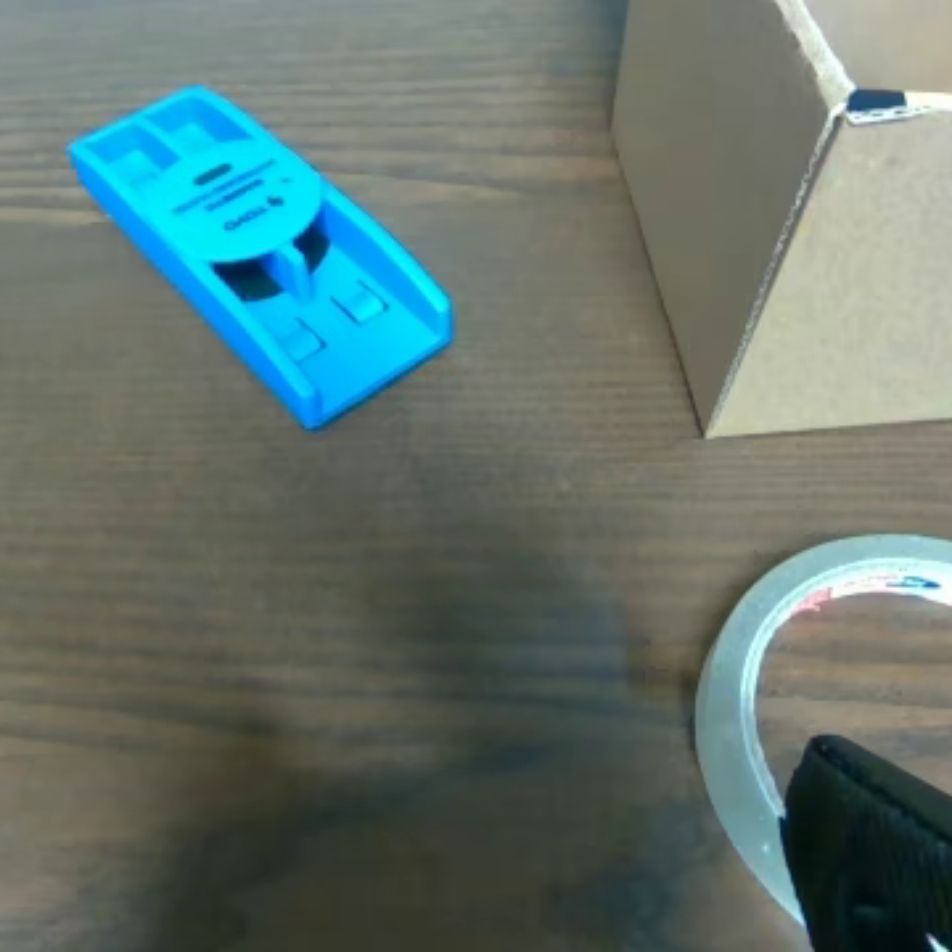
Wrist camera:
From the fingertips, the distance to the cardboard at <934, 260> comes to 0.161 metres.
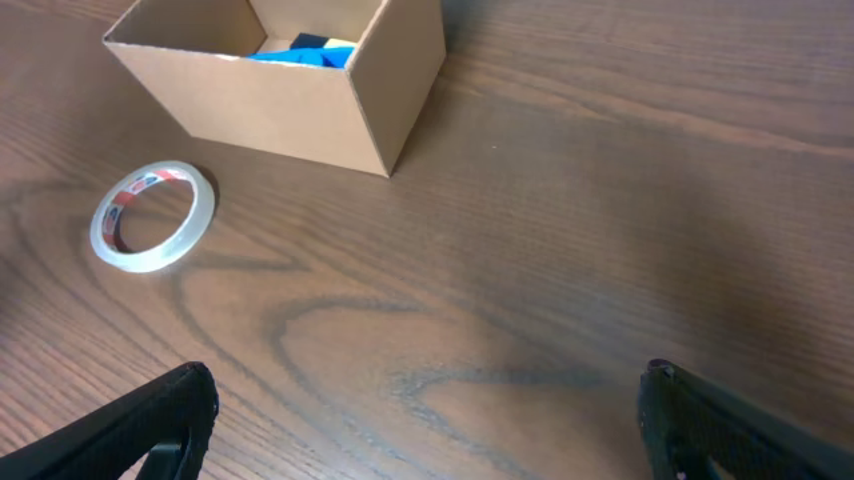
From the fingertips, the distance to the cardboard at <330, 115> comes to 0.221 metres.
